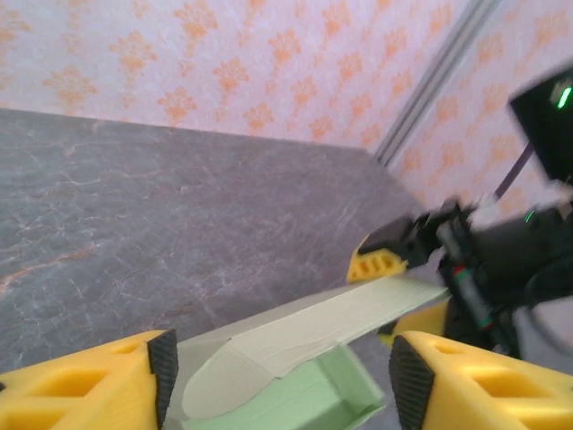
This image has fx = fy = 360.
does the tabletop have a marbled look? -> Yes, it has a marbled pattern with veins.
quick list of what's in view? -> grey marbled surface, open box with flap, yellow and black grippers, black robot arm, patterned wall
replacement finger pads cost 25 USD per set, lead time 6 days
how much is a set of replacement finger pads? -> A set costs 25 USD.
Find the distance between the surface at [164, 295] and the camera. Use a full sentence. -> The distance from the camera to the surface at [164, 295] comes out to 32.2 cm.
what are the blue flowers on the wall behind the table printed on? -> they're orange, on pale wallpaper
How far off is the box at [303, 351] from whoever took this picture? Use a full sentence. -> The box at [303, 351] has a depth from the camera of 17.0 cm.
